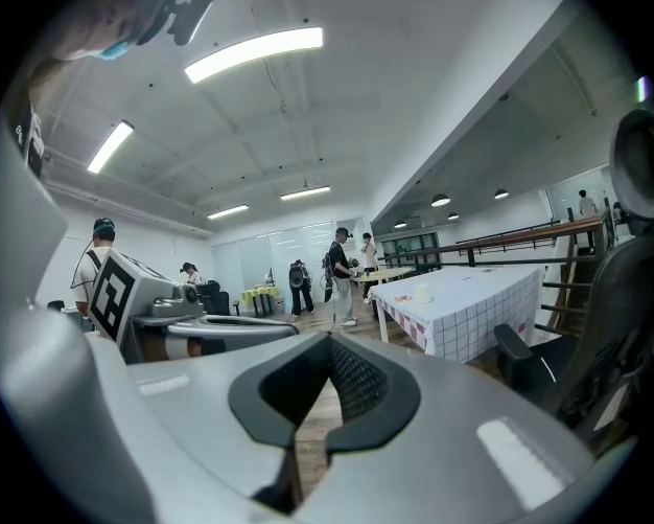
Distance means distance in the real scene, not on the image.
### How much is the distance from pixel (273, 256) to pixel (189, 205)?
~3.18 m

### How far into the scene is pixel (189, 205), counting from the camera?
~3.85 m

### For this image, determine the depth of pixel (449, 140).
~1.18 m

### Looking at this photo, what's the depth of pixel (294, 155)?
~3.25 m

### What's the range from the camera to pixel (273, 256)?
~4.74 m

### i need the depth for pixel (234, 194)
~4.07 m

